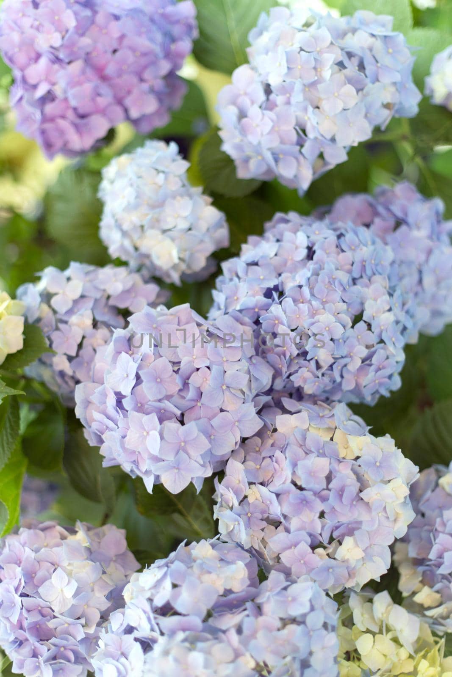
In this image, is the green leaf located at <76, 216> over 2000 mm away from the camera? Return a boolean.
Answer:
false
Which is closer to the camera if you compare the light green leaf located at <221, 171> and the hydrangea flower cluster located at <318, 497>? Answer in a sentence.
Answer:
The light green leaf located at <221, 171> and the hydrangea flower cluster located at <318, 497> differ in depth, and the closer of them is the hydrangea flower cluster.
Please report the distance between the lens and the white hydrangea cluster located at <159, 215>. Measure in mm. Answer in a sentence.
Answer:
The white hydrangea cluster located at <159, 215> appears at a camera distance of 776 mm.
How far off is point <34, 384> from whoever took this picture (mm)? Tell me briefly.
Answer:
In camera coordinates, point <34, 384> has a depth of 820 mm.
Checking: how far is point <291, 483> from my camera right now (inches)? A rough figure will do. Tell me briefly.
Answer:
Along the camera's viewing axis, point <291, 483> is 26 in out.
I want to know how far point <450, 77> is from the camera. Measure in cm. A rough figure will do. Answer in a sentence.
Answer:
Relative to the camera, point <450, 77> sits at a depth of 80 cm.
